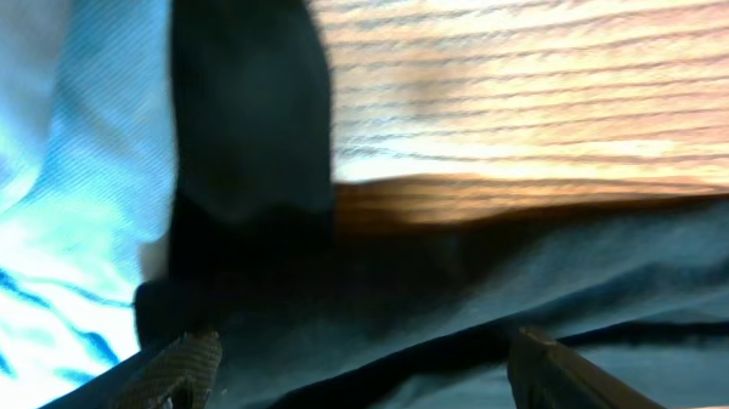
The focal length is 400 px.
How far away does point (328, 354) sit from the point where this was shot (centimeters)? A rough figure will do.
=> Depth: 13 cm.
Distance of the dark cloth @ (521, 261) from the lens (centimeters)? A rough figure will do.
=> It's about 14 cm away.
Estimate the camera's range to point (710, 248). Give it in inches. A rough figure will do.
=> Maybe 6 in.
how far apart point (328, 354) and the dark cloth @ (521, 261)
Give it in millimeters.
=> I'd say 74 mm.
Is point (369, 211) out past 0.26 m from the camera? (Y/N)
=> N
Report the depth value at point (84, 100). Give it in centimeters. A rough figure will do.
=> I'd say 8 cm.
